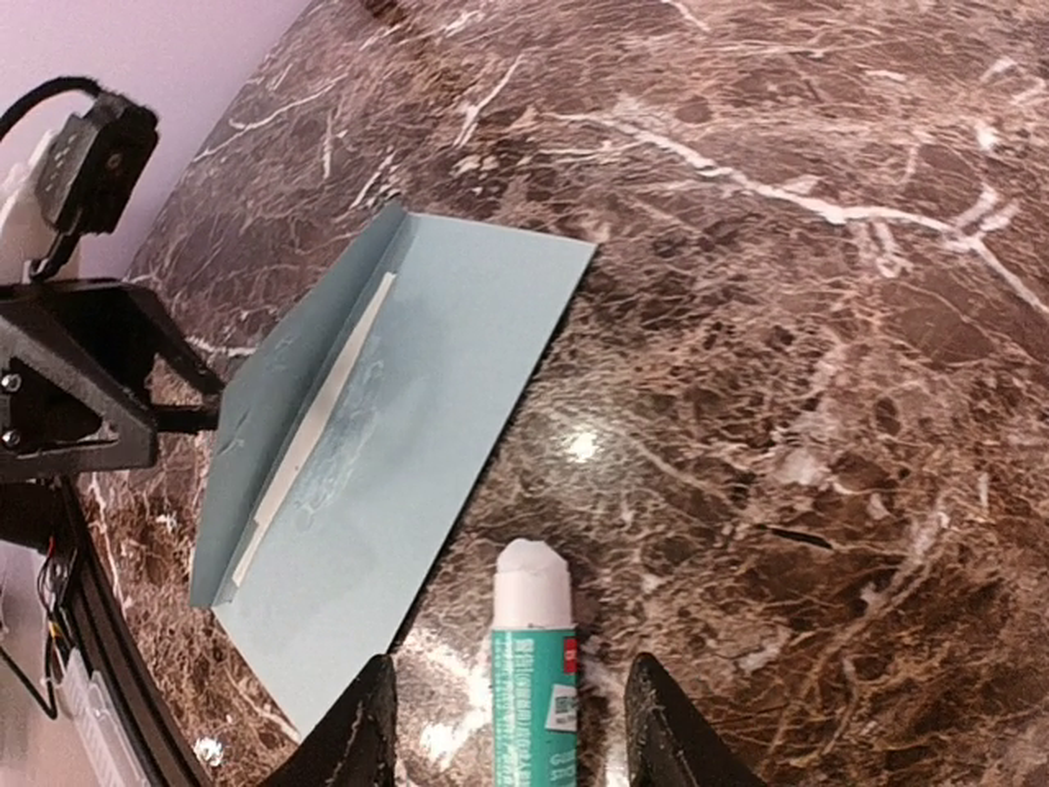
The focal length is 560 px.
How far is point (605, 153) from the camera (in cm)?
21.2
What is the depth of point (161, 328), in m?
0.205
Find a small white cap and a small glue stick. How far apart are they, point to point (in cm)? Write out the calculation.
Small white cap: pixel (533, 582), depth ≈ 14.8 cm
Small glue stick: pixel (533, 630), depth ≈ 14.0 cm
Difference across the image ≈ 1.1 cm
Depth difference = 14.8 - 14.0 = 0.8 cm
Total distance = √(difference across the image² + depth difference²) = √(1.1² + 0.8²) = 1.4 cm
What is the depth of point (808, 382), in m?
0.143
